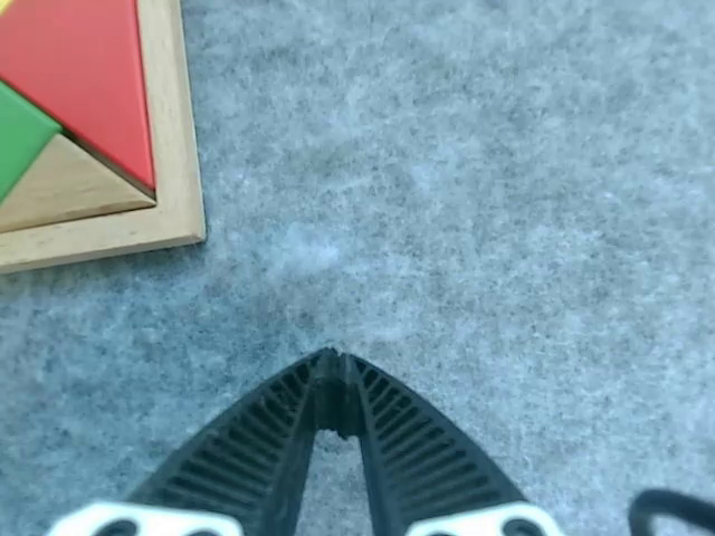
Prompt: distance camera the spot at (501, 127)
Response: 143 millimeters.

Prompt: What is the true 3D distance from the spot at (321, 108) to the spot at (556, 231)?
Response: 75 millimeters.

Prompt: The spot at (696, 419) from the spot at (509, 222), distance?
Response: 69 millimeters.

Prompt: distance the spot at (683, 171) and the spot at (501, 127)
Response: 51 millimeters.

Prompt: What distance is the spot at (125, 166) from the camera at?
Response: 135 millimeters.

